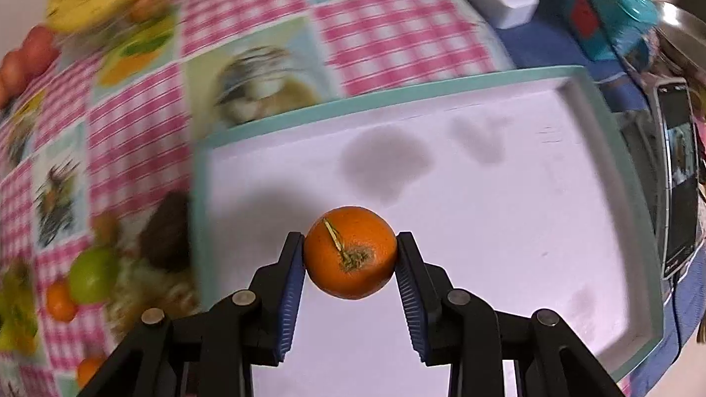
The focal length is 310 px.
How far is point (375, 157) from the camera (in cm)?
19.0
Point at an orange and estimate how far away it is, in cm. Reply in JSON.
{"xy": [349, 246], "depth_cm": 9.8}
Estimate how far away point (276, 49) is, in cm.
22.0
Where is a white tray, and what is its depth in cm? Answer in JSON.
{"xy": [509, 174], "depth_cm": 18.0}
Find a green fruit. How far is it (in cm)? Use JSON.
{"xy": [95, 268], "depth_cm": 14.8}
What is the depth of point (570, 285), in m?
0.149
